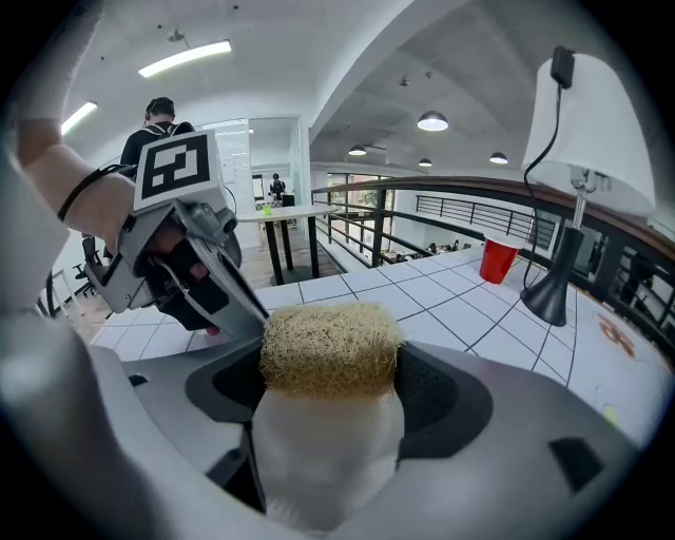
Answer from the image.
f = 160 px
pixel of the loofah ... (330, 350)
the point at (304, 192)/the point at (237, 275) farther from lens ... The point at (304, 192).
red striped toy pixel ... Not in this picture.
